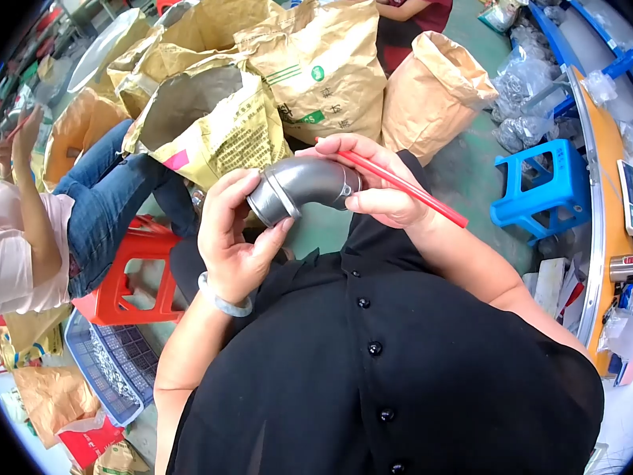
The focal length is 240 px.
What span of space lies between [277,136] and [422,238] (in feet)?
1.577

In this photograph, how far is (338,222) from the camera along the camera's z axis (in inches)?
38.54

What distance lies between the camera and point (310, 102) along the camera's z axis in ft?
2.021

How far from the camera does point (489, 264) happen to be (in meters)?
0.242

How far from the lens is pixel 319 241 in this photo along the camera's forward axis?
941 millimetres

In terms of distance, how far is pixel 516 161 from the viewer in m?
0.802

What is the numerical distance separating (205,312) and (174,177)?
0.478m

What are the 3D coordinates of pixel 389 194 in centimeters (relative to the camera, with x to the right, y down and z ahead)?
(6.5, -3.8, 20.7)

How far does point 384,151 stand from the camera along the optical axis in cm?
21.6

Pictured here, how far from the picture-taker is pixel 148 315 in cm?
73.8

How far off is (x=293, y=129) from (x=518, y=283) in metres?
0.743

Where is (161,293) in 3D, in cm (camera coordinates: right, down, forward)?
(-56.0, 19.9, 72.9)

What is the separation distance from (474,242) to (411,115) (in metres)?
0.576

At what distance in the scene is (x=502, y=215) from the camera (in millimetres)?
910

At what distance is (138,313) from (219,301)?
84.8cm

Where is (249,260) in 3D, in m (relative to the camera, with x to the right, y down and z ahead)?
(-0.059, 0.020, 0.208)

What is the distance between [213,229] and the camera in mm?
183

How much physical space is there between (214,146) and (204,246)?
35.1cm
